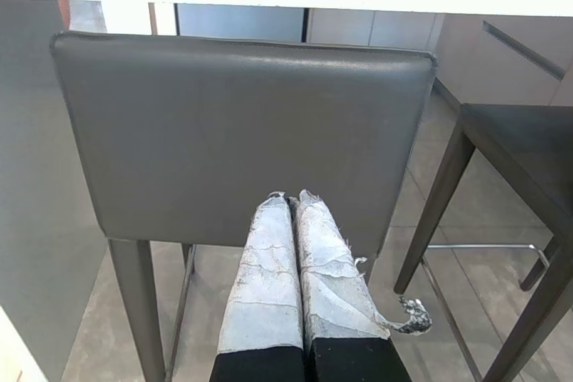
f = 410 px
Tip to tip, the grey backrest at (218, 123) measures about 0.352 metres.
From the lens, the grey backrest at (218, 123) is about 0.405 metres away.
